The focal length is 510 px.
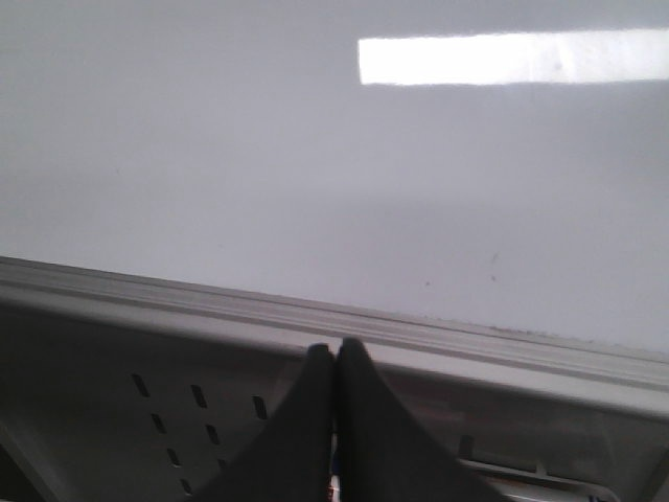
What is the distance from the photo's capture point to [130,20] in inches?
8.77

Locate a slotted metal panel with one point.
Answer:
(178,408)

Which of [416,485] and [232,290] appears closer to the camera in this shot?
[416,485]

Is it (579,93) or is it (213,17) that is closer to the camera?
(579,93)

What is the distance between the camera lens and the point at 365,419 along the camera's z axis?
81 mm

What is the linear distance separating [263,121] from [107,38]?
0.082m

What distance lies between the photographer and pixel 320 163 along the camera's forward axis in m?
0.205

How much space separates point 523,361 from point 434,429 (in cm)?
8.7

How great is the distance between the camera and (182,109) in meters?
0.217

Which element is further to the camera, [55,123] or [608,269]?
[55,123]

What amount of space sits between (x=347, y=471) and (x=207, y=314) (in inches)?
5.80

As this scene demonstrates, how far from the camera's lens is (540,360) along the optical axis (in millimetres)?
193

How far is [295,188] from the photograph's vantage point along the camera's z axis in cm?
20.7

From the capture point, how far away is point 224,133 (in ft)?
0.701

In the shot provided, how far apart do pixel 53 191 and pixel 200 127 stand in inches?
2.87

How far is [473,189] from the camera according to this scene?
7.62 inches

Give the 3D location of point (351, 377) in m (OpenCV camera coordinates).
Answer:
(0.002, 0.025, 0.095)

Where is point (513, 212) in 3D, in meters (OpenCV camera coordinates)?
(0.065, -0.010, 0.190)
